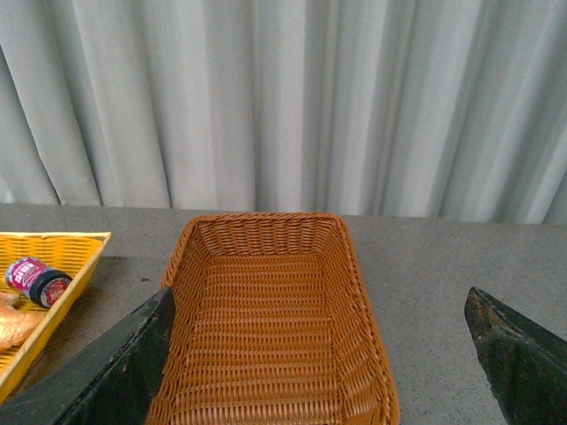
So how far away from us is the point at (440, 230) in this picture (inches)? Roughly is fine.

Estimated at 26 inches.

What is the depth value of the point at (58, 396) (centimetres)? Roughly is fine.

Looks like 6 centimetres.

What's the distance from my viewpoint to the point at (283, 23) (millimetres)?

Somewhere near 540 millimetres.

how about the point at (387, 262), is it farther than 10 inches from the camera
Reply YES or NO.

YES

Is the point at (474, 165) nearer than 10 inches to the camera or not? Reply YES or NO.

NO

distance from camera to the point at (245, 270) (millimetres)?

The camera is 521 millimetres from the point at (245, 270).

